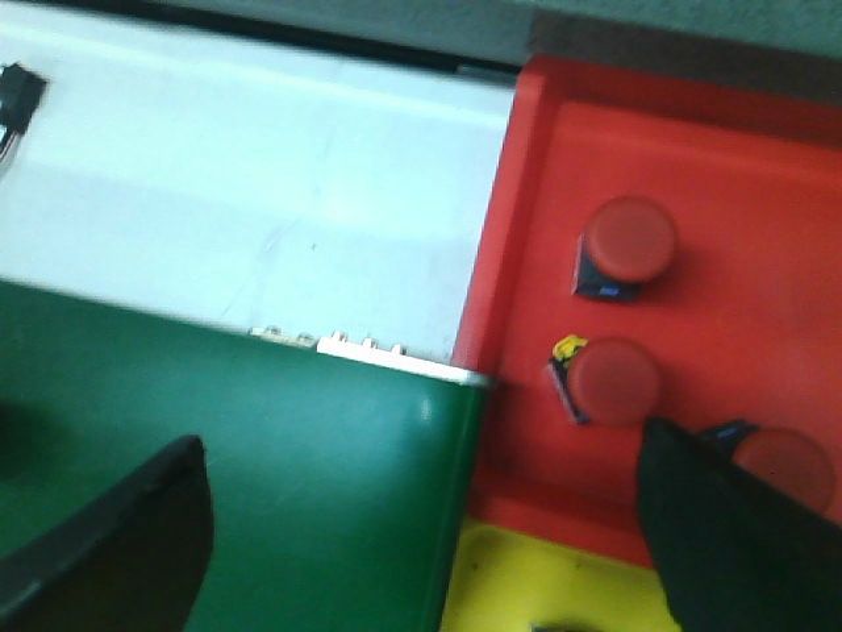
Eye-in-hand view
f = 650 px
The red tray located at (737, 158) sideways from the fingers: how far, in inches? Roughly is fine. Write numbers in words. Right: seven inches.
What distance is the yellow tray located at (553, 579) from the camera at, in inches? Roughly is fine. Write numbers in words. Thirteen inches.
For alignment with the yellow tray located at (553, 579), how should the TCP move sideways and vertically in the tool frame, in inches? Roughly is fine. Write numbers in words. Right: three inches, down: seven inches.
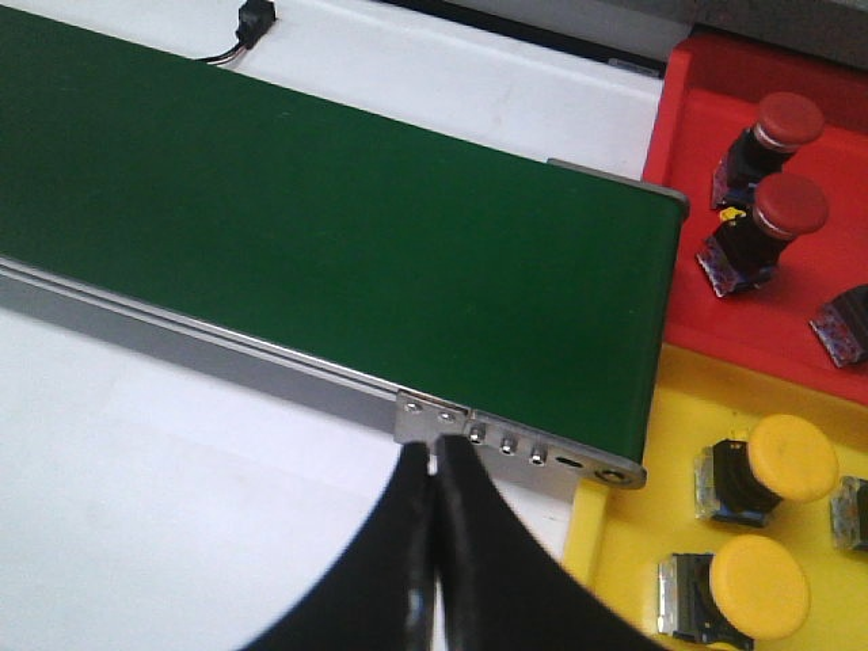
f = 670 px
The yellow tray located at (704, 387) sideways from the fingers: how far, in inches? Roughly is fine. Write numbers in words. Right: six inches.
What distance is the yellow tray located at (704, 387) from the camera at, in inches? Roughly is fine. Write numbers in words. Fifteen inches.
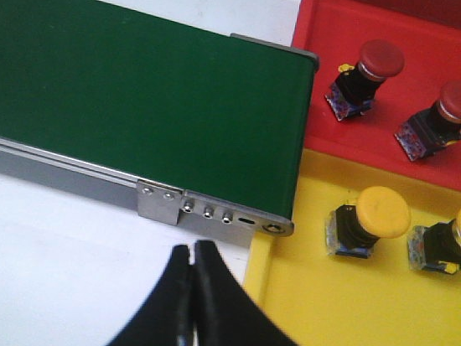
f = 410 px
The red tray located at (426, 65) sideways from the fingers: how far, in inches? Roughly is fine. Write numbers in words. Right: ten inches.
What distance is the yellow tray located at (344, 315) from the camera at, in inches? Roughly is fine. Write numbers in words. Thirteen inches.
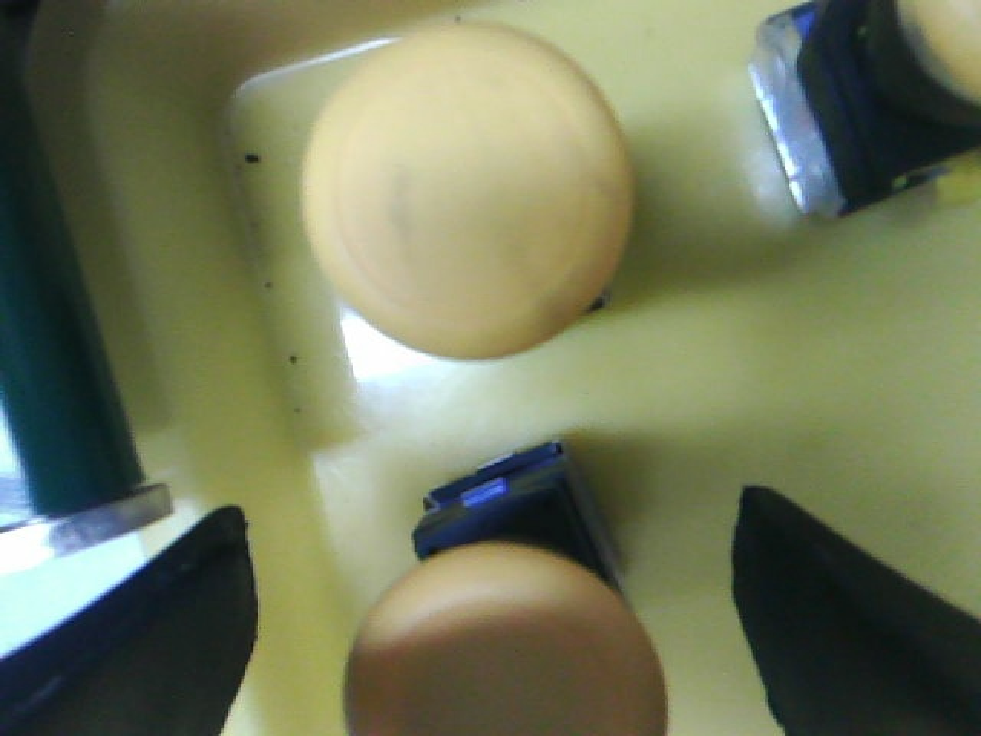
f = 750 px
The yellow tray located at (736, 384) sideways from the fingers: how far, in inches? Roughly is fine. Write numbers in words. Right: two inches.
What distance is the green belt located at (55, 351) from the camera at, in inches? Roughly is fine. Write numbers in words. Four inches.
